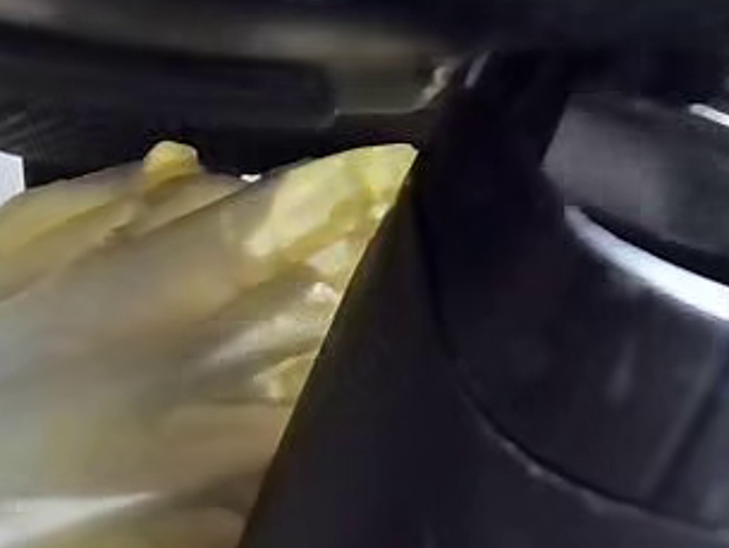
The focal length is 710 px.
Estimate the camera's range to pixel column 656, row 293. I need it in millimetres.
46 millimetres
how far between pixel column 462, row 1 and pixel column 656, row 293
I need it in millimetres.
22 millimetres
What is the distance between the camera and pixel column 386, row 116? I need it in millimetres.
76 millimetres
